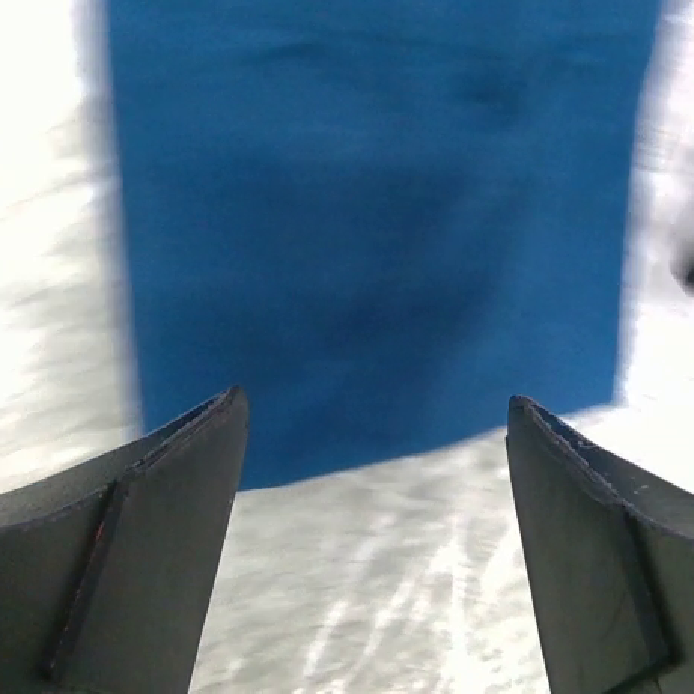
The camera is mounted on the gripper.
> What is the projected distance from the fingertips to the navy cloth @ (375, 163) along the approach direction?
3.8 inches
